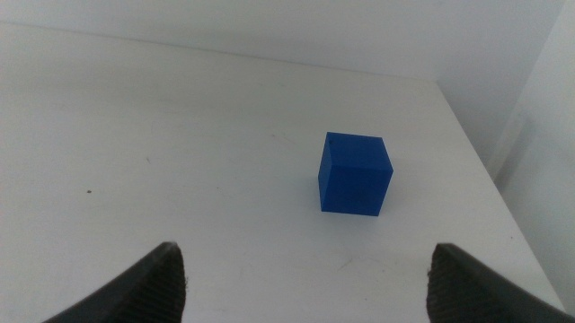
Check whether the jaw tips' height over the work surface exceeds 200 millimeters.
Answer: Nope
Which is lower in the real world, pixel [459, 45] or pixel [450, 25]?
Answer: Pixel [459, 45]
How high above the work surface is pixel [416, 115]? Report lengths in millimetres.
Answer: Approximately 0 millimeters
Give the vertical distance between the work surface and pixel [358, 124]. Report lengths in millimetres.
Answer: Approximately 0 millimeters
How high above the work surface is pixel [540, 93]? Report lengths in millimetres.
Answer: Approximately 28 millimeters
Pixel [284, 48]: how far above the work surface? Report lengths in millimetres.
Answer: Approximately 19 millimeters
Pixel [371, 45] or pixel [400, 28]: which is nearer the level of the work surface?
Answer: Pixel [371, 45]
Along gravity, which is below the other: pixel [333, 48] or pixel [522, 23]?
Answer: Pixel [333, 48]
